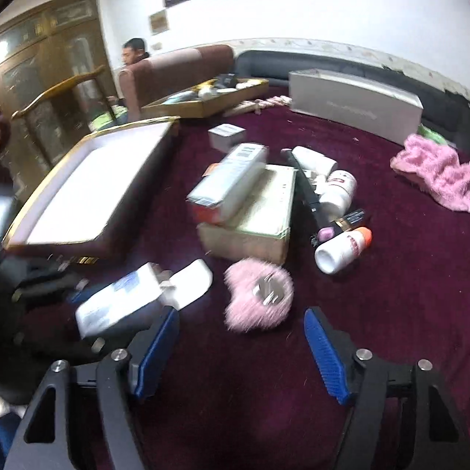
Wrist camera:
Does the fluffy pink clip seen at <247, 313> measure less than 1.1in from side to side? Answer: No
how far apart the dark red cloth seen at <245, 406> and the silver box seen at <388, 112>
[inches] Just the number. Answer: 19.7
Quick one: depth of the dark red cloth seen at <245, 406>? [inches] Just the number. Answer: 5.2
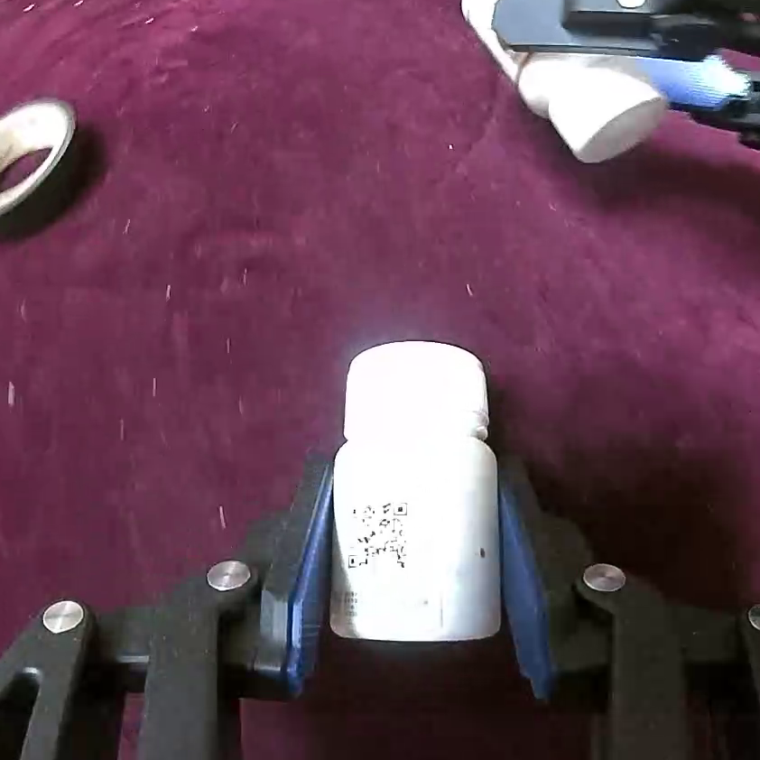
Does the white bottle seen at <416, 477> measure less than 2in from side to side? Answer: Yes
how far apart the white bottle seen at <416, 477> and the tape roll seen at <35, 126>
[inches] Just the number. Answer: 7.7
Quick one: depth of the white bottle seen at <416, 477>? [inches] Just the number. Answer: 3.9
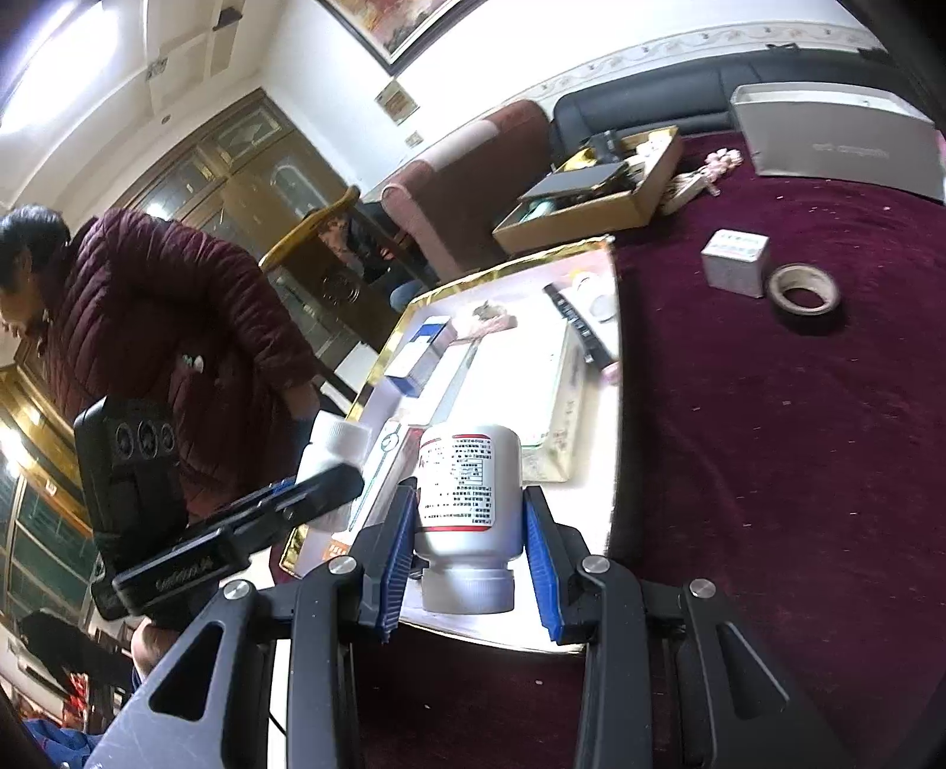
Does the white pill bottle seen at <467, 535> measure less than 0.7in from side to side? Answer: No
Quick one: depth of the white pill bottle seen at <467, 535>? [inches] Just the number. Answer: 3.8
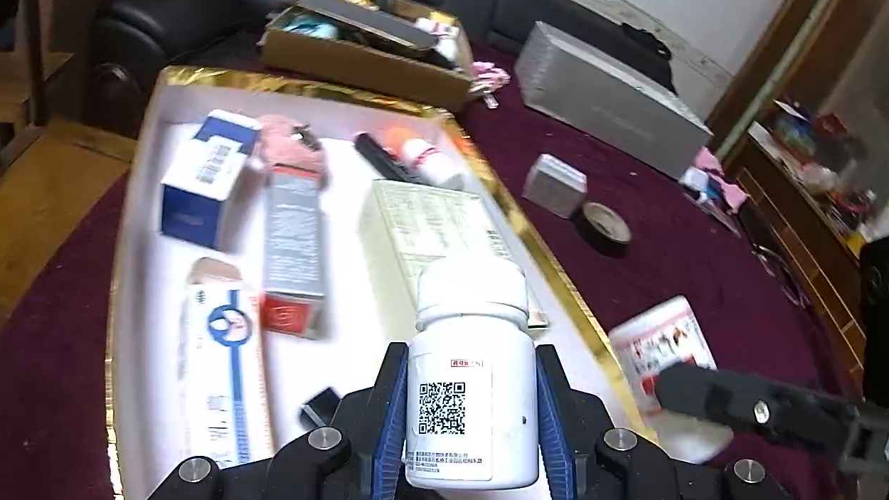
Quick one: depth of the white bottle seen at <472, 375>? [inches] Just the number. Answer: 3.8
